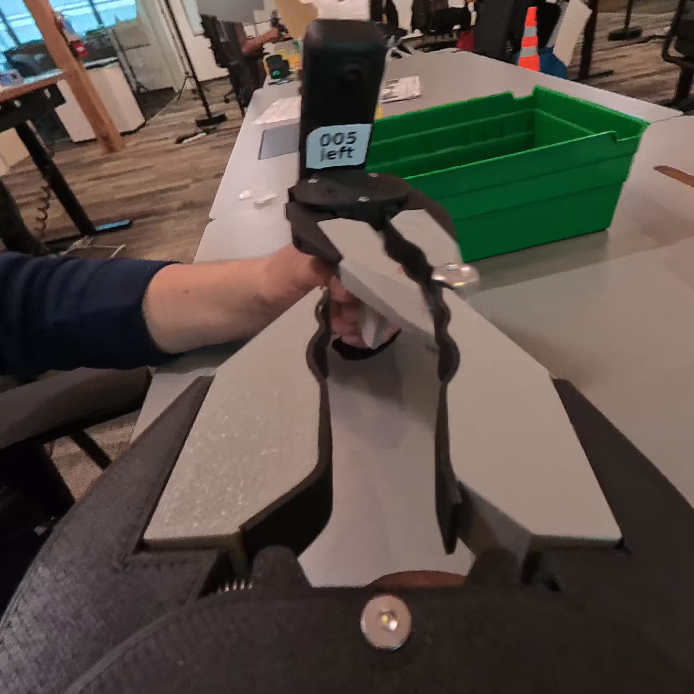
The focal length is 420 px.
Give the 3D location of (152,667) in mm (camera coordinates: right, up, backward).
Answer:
(-20, -35, -50)

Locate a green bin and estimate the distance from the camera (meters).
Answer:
[535,182], 0.353 meters

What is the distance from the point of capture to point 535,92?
489 millimetres

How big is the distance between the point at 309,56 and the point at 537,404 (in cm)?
21.5

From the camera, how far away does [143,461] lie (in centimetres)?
7.8

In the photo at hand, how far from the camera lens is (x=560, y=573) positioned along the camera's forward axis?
5.7cm

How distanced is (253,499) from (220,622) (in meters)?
0.020

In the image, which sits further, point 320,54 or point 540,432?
point 320,54

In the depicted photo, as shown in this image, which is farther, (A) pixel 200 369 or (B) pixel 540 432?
(A) pixel 200 369

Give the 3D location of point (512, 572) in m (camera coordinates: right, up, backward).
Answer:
(0.023, -0.031, -0.057)

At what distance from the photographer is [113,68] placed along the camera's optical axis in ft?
16.145

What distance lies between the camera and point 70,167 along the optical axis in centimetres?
458.1

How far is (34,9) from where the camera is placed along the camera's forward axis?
12.610ft

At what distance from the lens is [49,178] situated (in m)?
2.646

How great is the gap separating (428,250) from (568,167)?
0.759 feet

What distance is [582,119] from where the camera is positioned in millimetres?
417

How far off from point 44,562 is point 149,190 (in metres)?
3.961

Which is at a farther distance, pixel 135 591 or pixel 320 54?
pixel 320 54
